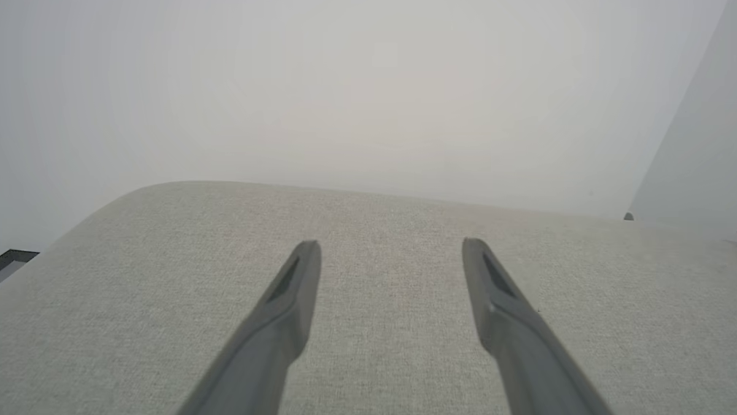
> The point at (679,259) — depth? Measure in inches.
14.8 in
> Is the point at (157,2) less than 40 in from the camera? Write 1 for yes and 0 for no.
1
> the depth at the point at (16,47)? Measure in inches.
24.6 in
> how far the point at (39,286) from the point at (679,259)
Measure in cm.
62.3 cm
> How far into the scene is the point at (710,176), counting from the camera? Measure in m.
0.677 m
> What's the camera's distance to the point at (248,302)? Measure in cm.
28.4 cm
